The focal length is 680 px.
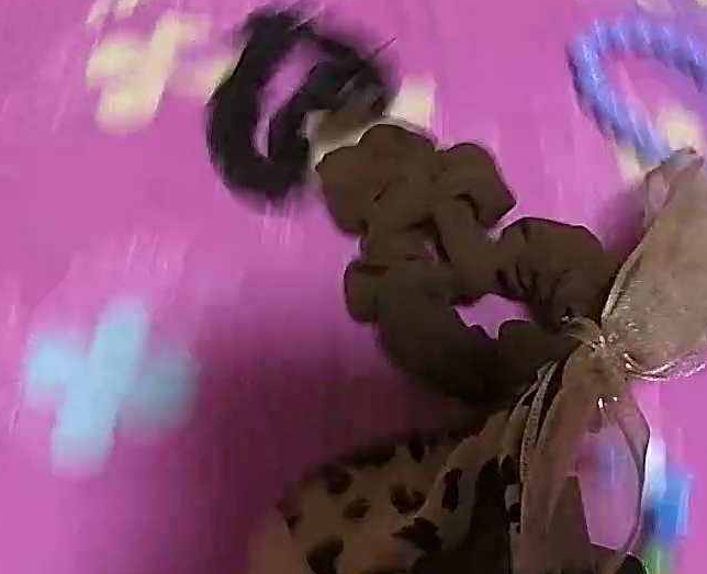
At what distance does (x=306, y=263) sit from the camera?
0.168 meters

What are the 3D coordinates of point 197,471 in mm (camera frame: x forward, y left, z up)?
(145, 36, -40)

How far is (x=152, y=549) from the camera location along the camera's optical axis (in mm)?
137

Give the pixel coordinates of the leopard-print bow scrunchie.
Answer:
[464,322]

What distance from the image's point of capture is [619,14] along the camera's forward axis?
0.216 meters

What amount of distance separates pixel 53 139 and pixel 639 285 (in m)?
0.167

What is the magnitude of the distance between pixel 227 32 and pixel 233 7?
0.043ft

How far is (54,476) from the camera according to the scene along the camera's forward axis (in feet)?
0.471

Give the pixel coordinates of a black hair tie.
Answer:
[267,113]

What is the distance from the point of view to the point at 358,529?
0.139 m

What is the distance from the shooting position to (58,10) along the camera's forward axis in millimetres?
215

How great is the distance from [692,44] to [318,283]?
160 millimetres

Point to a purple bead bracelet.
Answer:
[663,93]

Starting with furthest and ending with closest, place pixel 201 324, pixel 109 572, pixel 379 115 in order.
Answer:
pixel 379 115
pixel 201 324
pixel 109 572

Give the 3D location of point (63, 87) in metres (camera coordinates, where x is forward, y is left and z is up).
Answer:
(0.197, 0.096, 0.063)

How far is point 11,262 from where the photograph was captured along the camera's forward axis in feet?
0.555

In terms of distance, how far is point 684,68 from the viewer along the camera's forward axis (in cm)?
20.5

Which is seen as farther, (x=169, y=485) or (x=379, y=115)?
(x=379, y=115)

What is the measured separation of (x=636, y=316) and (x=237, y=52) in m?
0.147
